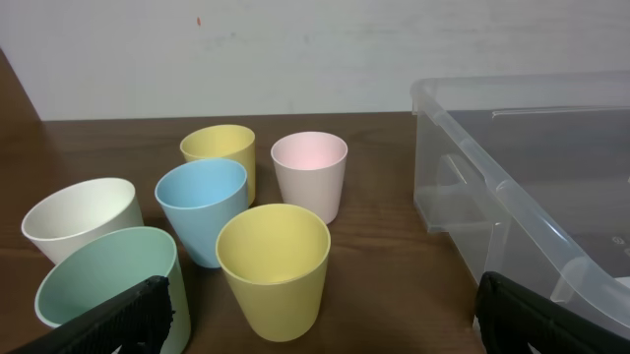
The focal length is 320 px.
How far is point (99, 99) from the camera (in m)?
0.577
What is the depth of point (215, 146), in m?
0.364
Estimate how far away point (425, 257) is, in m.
0.308
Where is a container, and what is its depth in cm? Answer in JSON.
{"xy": [512, 198], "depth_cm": 17.5}
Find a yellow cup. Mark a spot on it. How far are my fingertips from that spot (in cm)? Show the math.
Where the fingertips would meet: at (313, 290), depth ≈ 9.5 cm
Yellow cup: at (273, 265), depth ≈ 26.3 cm
Forward = object depth - fingertip depth = 26.3 - 9.5 = 16.8 cm
Right of the fingertips ≈ -3.5 cm
Down from the fingertips ≈ 3.9 cm
Distance = sqrt(forward^2 + right^2 + down^2) = sqrt(16.8^2 + (-3.5)^2 + 3.9^2) = 17.6 cm
